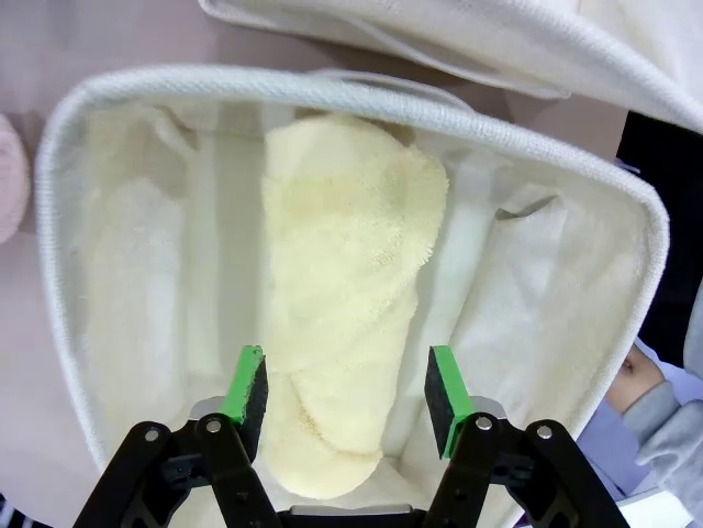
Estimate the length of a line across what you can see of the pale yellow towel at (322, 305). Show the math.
Physical size ≈ 6.5 cm
Edges: (265, 305), (415, 306)
Size in pixels = √((415 - 265)² + (306 - 305)²) = 150 px
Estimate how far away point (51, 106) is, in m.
0.172
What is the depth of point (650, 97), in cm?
8.6
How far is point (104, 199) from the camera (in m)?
0.124
